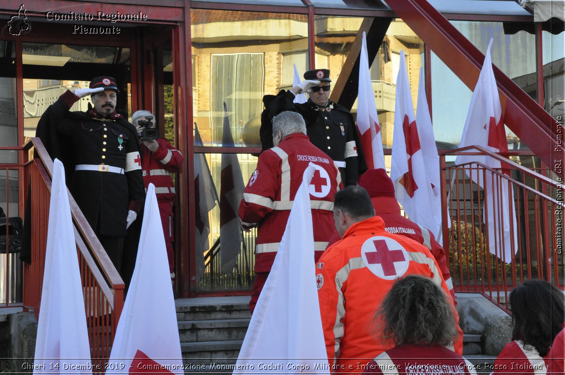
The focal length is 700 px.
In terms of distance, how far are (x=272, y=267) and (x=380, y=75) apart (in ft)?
19.1

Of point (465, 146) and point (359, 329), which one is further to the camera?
point (465, 146)

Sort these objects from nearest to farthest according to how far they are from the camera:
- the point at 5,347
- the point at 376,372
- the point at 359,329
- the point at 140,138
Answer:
the point at 376,372 < the point at 359,329 < the point at 5,347 < the point at 140,138

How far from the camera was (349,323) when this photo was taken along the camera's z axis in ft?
11.3

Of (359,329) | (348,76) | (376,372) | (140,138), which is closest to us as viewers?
(376,372)

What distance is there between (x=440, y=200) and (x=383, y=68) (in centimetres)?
218

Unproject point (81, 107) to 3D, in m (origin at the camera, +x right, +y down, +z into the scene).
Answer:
(-2.48, -0.99, 8.63)

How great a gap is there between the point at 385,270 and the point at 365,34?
5105 millimetres

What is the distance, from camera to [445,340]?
108 inches

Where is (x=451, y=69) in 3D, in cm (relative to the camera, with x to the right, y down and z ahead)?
(203, -141, 835)

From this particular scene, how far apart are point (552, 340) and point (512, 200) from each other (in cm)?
355

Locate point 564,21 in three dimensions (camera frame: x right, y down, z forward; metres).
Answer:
(3.78, -2.22, 9.33)

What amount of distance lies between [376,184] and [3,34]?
220 inches

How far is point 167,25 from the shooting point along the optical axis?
779cm

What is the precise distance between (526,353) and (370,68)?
5.93m

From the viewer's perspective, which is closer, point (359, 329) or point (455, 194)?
point (359, 329)

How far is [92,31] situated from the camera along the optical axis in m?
8.54

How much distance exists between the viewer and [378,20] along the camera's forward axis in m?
8.53

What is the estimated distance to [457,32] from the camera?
8320 millimetres

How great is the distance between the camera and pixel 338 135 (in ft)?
21.3

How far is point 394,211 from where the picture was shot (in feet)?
14.7

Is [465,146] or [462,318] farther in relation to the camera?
[465,146]

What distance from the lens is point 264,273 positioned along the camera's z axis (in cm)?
536
